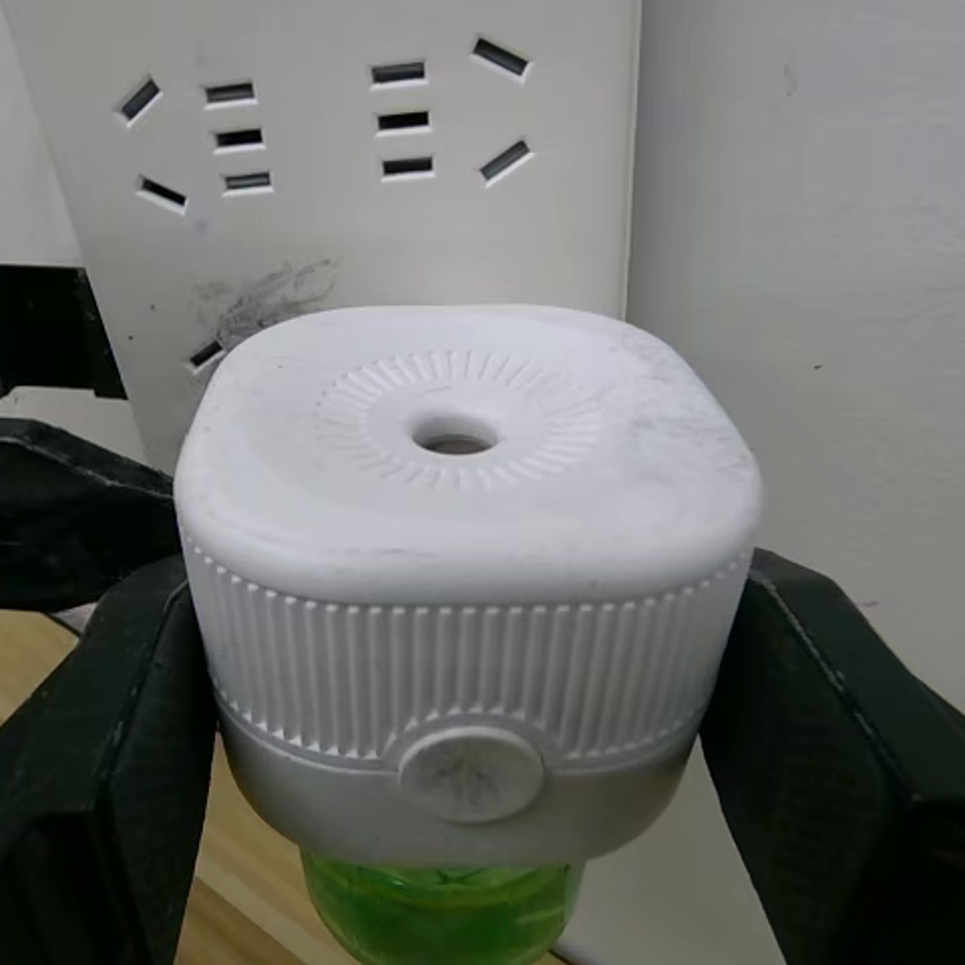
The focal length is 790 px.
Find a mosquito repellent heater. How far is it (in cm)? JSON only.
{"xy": [465, 553], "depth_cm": 6.2}
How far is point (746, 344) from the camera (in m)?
0.165
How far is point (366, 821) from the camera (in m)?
0.074
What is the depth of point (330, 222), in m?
0.112
